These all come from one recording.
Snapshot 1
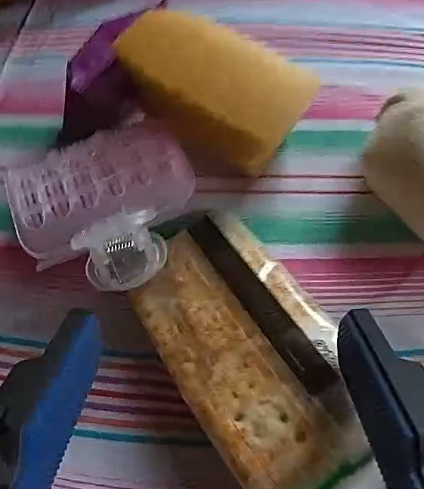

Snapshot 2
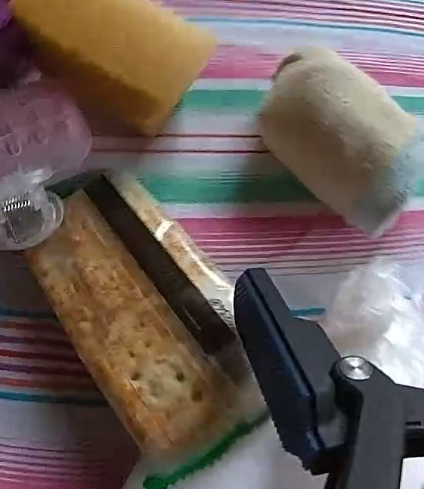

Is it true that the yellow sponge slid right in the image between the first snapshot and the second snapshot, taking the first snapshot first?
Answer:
no
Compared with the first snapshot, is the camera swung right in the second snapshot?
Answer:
yes
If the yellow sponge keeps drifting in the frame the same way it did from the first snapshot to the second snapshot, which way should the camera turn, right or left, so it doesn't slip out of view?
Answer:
left
